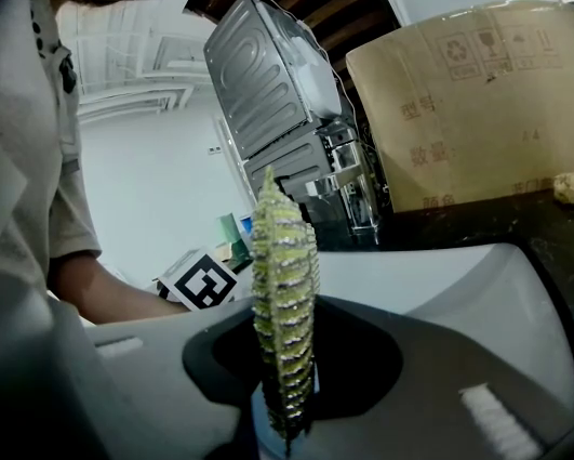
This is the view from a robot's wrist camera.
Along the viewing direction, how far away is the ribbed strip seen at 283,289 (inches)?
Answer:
Around 2.8 inches.
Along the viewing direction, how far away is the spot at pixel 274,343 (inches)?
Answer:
Around 2.7 inches.
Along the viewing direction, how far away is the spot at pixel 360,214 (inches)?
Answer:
Around 10.2 inches.
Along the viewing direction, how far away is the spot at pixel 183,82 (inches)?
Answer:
Around 52.0 inches.
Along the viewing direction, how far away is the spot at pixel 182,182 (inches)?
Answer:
Around 73.5 inches.
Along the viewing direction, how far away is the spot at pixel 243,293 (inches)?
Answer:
Around 12.6 inches.
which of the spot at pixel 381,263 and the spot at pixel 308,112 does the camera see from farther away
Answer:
Looks like the spot at pixel 308,112.
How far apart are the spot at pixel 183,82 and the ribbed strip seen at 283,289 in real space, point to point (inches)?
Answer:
97.7 inches or so.
